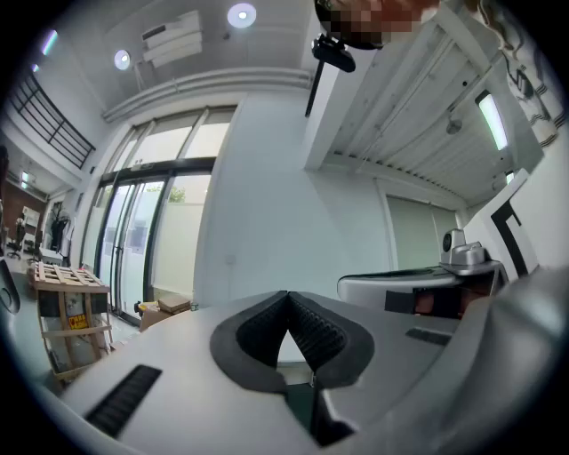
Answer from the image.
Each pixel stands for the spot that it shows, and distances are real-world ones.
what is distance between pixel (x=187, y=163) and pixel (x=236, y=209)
Measured point to point, pixel (x=187, y=163) and pixel (x=236, y=209) are 1.36 m apart.
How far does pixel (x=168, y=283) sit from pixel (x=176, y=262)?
As the crow flies, pixel (x=176, y=262) to pixel (x=168, y=283) is 0.32 m.
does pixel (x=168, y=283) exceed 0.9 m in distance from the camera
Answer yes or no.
Yes.
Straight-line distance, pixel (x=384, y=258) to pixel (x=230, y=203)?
As the crow flies, pixel (x=384, y=258) to pixel (x=230, y=203) is 1.97 m.
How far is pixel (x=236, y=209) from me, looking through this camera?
From where the picture was taken, pixel (x=236, y=209) is about 1.41 m away.
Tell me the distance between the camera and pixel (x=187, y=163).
The z-distance from the camera to pixel (x=187, y=163) is 1.75 m.
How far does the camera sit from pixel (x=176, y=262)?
The scene depth at pixel (x=176, y=262) is 1.47 m.
